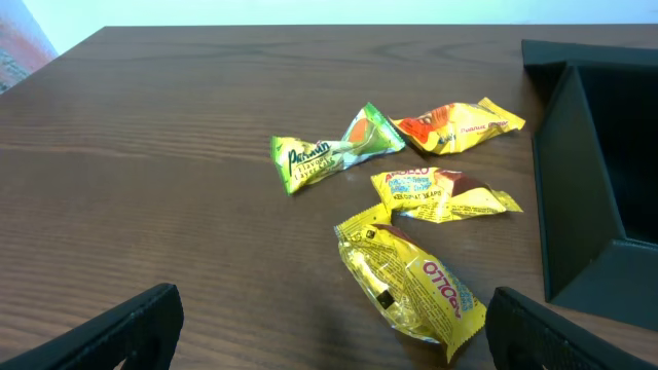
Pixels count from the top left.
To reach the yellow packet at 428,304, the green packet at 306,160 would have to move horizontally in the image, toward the right.
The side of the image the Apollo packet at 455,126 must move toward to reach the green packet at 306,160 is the left.
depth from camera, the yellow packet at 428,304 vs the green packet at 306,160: closer
